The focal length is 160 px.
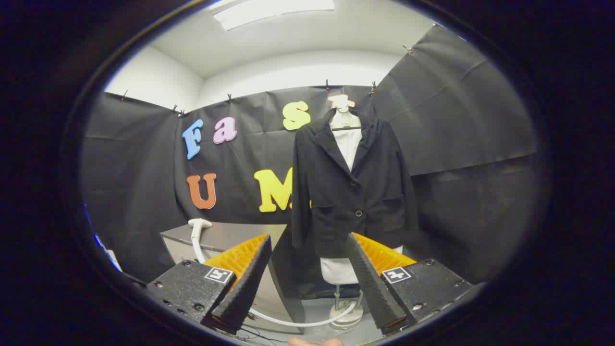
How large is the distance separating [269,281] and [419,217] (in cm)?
80.0

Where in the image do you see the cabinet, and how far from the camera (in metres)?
(226, 238), 0.461 metres

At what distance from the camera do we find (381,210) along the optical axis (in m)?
0.493

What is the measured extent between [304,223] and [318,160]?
29.7cm

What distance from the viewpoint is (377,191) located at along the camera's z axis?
51.1 centimetres

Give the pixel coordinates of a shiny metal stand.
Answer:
(346,312)

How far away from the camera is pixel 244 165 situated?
0.967 meters

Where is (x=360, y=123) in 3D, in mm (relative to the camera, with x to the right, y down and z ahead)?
(203, -247, 591)

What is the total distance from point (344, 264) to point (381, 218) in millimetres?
250

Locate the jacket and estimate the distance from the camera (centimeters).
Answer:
[352,192], 51.6 centimeters

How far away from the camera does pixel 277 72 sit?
1169 millimetres

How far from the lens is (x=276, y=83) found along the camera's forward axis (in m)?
1.150

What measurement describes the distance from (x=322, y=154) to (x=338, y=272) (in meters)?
0.546

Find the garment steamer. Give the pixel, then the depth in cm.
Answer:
(200, 224), 50.8 cm

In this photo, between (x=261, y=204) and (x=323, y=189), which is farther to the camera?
(x=261, y=204)

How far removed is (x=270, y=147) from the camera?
972mm

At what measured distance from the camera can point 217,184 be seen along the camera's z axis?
967 mm

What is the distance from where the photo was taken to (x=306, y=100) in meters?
0.990

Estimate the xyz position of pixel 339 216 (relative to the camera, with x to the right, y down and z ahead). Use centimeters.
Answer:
(9.4, 16.2, 50.9)

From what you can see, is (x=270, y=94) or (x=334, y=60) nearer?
(x=270, y=94)

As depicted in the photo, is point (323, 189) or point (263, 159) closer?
point (323, 189)
